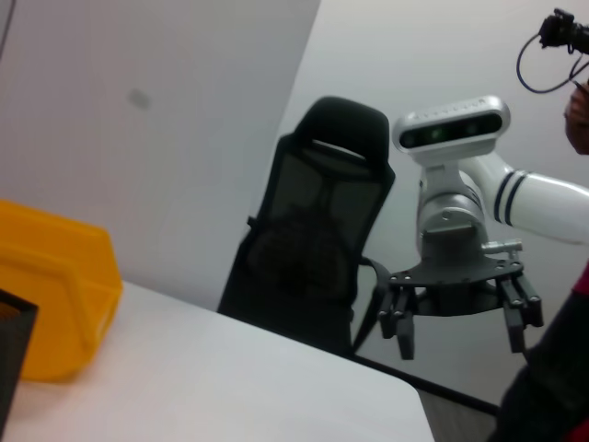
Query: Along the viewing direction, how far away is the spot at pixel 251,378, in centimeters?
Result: 64.8 cm
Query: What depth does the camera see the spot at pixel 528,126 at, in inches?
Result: 99.4 in
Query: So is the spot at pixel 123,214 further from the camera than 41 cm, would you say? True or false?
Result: True
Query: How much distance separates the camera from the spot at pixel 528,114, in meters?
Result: 2.515 m
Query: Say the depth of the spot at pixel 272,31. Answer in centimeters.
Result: 79.5 cm
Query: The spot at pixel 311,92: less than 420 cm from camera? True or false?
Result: True
